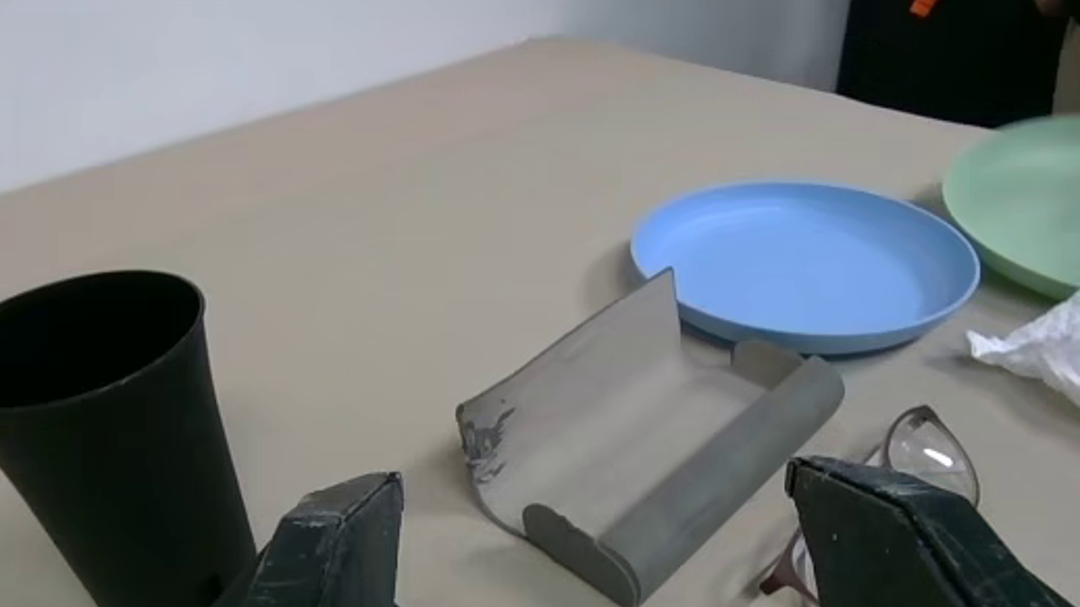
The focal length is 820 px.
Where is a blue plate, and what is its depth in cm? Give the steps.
Pixel: (816, 269)
Endpoints: (637, 269), (979, 269)
Apparent size = 979 - 637 = 342 px
True size ≈ 17.7 cm
Distance from the camera = focal length × true size / apparent size = 820 × 17.7 / 342 = 42.4 cm
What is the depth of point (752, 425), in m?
0.335
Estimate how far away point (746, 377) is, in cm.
38.0
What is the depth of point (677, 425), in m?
0.360
